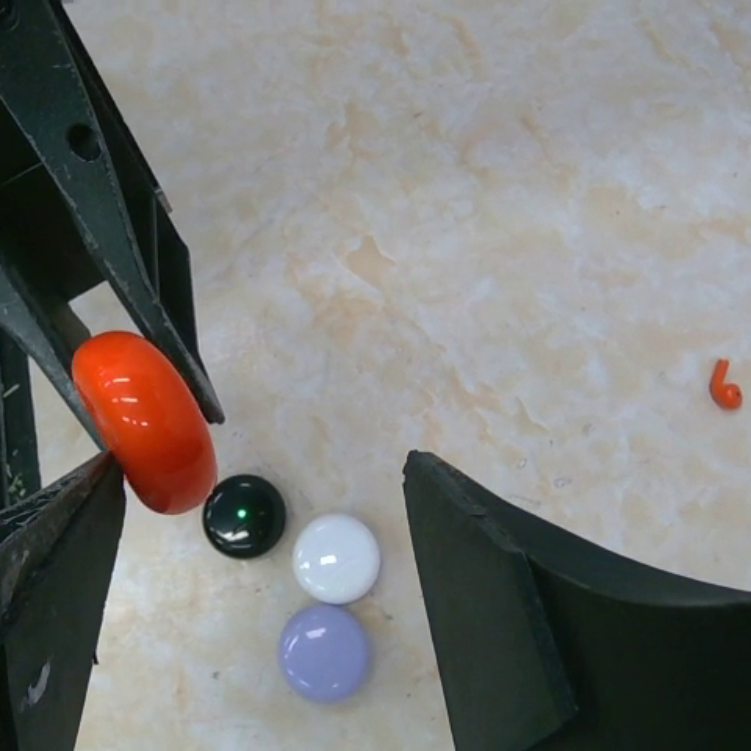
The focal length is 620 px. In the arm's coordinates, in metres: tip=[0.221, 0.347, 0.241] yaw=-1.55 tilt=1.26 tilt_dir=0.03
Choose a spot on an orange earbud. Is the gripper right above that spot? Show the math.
Orange earbud: pixel (726, 395)
Going straight down, the gripper lands at: (288, 562)
Gap right in the picture ≈ 0.267 m
Gap up in the picture ≈ 0.094 m
Picture right, in the arm's axes = (cos(yaw), sin(yaw)) = (cos(-1.55), sin(-1.55)) = (0.021, -1.000)
Picture up, in the arm's axes = (-sin(yaw), cos(yaw)) = (1.000, 0.021)
Move = gap right * picture right + gap up * picture up = 0.267 * (0.021, -1.000) + 0.094 * (1.000, 0.021) = (0.100, -0.265) m
Target = tip + move = (0.221, 0.347) + (0.100, -0.265) = (0.321, 0.082) m
Length of the move = sqrt(0.100^2 + (-0.265)^2) = 0.283 m
Lined up (within 0.02 m)? 0.283 >= 0.02, so no
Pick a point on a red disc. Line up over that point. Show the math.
Red disc: pixel (141, 406)
Going straight down, the gripper lands at: (288, 562)
Gap right in the picture ≈ -0.029 m
Gap up in the picture ≈ 0.011 m
Picture right, in the arm's axes = (cos(yaw), sin(yaw)) = (cos(-1.55), sin(-1.55)) = (0.021, -1.000)
Picture up, in the arm's axes = (-sin(yaw), cos(yaw)) = (1.000, 0.021)
Move = gap right * picture right + gap up * picture up = -0.029 * (0.021, -1.000) + 0.011 * (1.000, 0.021) = (0.010, 0.029) m
Target = tip + move = (0.221, 0.347) + (0.010, 0.029) = (0.231, 0.376) m
Length of the move = sqrt(0.010^2 + 0.029^2) = 0.031 m
Lined up already (within 0.02 m)? 0.031 >= 0.02, so no
